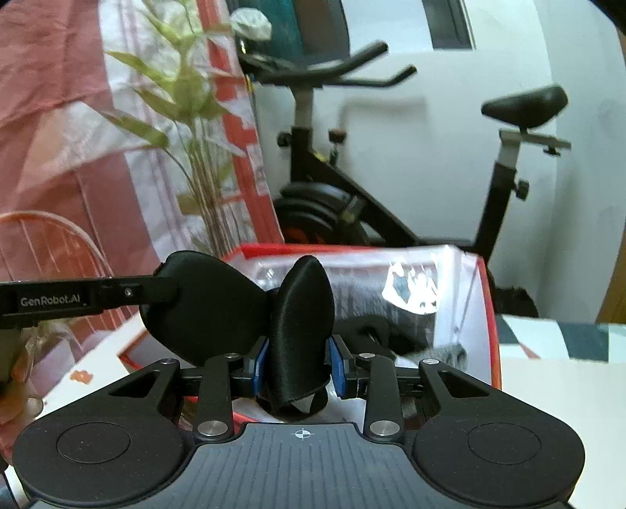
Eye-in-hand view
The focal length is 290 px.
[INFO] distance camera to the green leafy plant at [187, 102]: 530 millimeters
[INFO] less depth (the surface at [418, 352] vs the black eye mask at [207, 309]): The black eye mask at [207, 309]
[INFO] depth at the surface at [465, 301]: 255 millimeters
